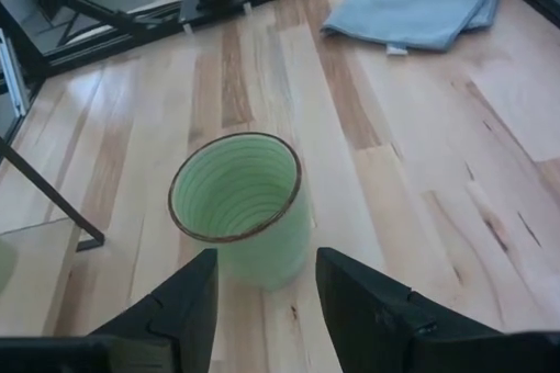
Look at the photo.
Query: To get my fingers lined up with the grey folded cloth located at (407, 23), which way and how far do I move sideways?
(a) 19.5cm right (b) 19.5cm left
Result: (a)
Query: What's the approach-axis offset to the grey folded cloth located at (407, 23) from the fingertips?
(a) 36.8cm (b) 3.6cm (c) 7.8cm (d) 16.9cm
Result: (a)
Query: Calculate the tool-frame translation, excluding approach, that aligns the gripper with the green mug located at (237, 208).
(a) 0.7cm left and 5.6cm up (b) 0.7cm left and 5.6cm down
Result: (b)
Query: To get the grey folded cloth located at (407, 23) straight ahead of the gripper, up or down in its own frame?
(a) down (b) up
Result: (b)
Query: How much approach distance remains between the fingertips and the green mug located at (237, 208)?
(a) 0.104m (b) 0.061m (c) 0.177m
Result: (c)
